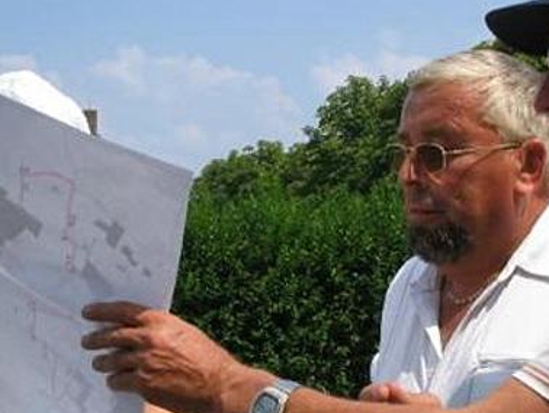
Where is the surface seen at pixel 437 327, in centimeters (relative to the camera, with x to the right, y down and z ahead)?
(35, 26, 271)

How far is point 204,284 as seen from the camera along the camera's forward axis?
1308cm

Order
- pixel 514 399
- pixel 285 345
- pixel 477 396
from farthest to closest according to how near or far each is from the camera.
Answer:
pixel 285 345
pixel 477 396
pixel 514 399

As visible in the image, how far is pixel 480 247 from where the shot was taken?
271 centimetres

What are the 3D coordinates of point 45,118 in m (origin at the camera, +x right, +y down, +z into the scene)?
(-0.31, -0.12, 1.79)

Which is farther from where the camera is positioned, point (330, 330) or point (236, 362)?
point (330, 330)

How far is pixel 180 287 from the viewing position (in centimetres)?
1303

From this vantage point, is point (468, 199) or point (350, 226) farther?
point (350, 226)

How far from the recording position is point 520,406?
163 cm

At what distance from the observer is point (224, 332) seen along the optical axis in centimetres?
1310

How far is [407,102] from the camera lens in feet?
9.53

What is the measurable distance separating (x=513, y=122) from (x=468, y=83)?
0.43 ft

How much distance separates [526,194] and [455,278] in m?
0.24

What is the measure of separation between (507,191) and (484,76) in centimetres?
26

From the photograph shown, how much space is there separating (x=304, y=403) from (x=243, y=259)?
11592mm

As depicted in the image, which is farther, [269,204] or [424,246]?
[269,204]

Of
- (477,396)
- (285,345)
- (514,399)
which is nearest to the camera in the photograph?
(514,399)

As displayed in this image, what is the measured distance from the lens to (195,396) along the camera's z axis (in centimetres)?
175

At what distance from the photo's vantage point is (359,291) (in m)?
13.6

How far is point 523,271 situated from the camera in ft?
8.46

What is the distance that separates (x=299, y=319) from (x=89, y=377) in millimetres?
11538

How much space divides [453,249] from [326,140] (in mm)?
54050

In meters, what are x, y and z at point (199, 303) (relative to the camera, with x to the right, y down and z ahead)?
(-0.76, 0.98, 13.12)
